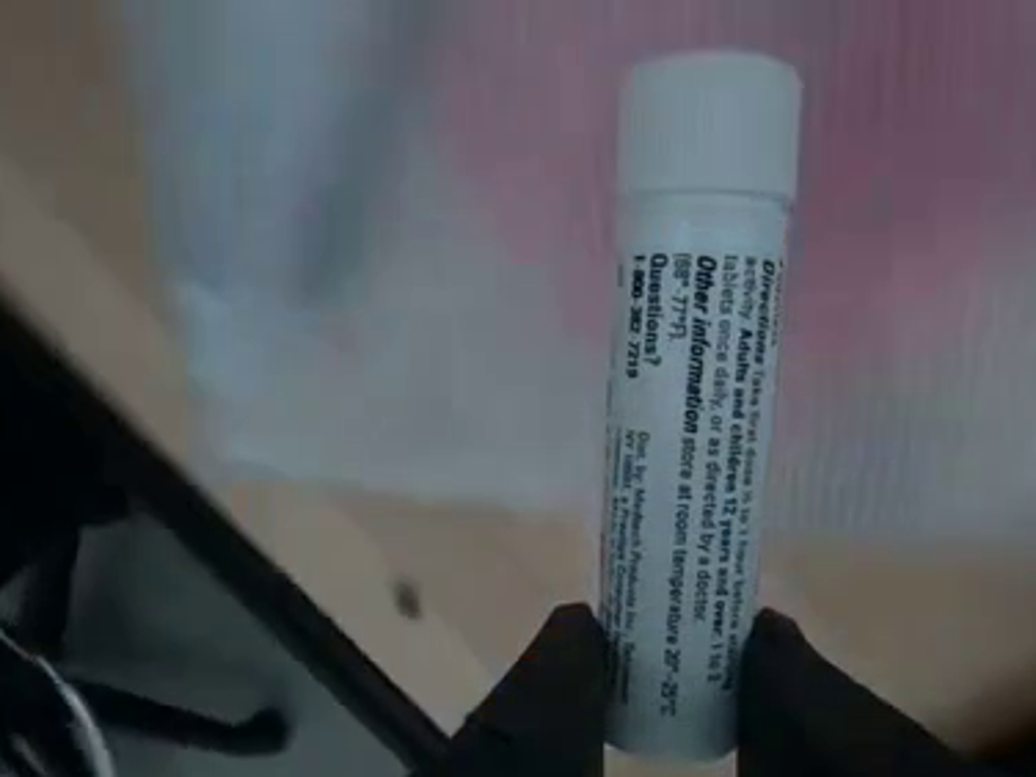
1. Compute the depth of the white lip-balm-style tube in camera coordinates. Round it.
Roughly 0.09 m from the viewpoint.
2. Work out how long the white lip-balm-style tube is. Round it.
Looks like 0.07 m.
